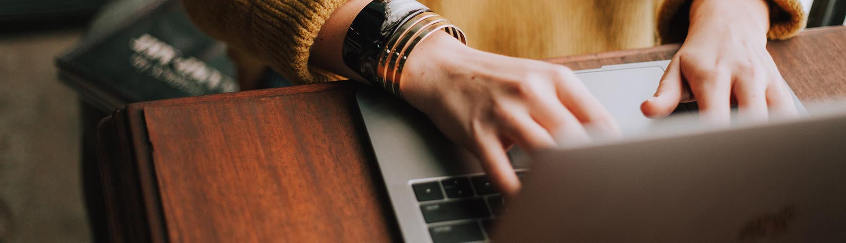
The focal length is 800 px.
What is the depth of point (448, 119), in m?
0.495
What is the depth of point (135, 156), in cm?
46.1
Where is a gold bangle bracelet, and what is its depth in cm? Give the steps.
Location: (407, 46)
Edges: (377, 80), (440, 16)
Size in the image = √((440 - 377)² + (80 - 16)²) = 90 px
Physical size ≈ 5.9 cm
Depth = focal length · physical size / size in the image = 800 · 5.9 / 90 = 52.4 cm
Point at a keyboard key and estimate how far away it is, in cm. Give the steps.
Location: (454, 210)
Edges: (423, 213), (486, 207)
Size in the image = √((486 - 423)² + (213 - 207)²) = 63 px
Physical size ≈ 3.6 cm
Depth = focal length · physical size / size in the image = 800 · 3.6 / 63 = 45.7 cm
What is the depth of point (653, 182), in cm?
36.6
